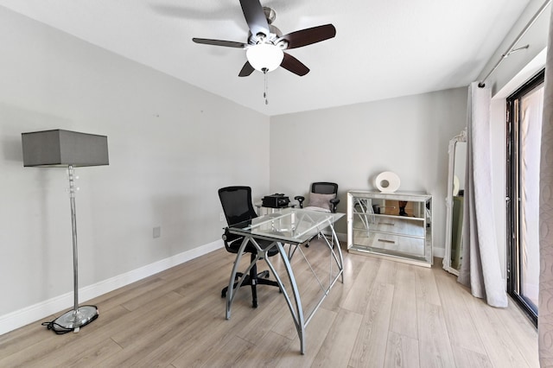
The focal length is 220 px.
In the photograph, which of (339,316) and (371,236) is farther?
(371,236)

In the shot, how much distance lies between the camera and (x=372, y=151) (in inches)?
142

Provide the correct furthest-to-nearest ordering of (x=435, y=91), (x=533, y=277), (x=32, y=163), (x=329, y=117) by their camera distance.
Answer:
1. (x=329, y=117)
2. (x=435, y=91)
3. (x=533, y=277)
4. (x=32, y=163)

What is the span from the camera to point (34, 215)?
176 cm

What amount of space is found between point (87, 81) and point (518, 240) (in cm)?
427

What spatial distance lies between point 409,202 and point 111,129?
12.2 feet

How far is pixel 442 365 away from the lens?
4.44 feet

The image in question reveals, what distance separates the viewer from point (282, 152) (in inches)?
175

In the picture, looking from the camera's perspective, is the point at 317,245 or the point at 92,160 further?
the point at 317,245

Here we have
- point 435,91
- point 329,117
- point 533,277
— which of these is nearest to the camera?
point 533,277

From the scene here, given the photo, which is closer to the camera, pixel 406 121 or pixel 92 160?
pixel 92 160

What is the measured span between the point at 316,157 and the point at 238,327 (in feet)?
10.2

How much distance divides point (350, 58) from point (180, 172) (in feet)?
7.93

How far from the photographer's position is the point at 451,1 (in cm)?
148

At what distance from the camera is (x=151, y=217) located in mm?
2553

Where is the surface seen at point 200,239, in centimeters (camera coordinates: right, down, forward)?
(-110, 81, 313)

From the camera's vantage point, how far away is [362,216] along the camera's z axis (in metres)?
3.38

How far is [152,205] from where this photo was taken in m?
2.56

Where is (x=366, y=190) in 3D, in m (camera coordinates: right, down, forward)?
(1.51, 0.11, 3.61)

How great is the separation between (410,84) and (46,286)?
4.46 metres

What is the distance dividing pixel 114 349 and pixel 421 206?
3.53 metres

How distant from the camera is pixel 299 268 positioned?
2736 millimetres

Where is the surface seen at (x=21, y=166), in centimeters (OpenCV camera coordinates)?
(-200, -14, 170)
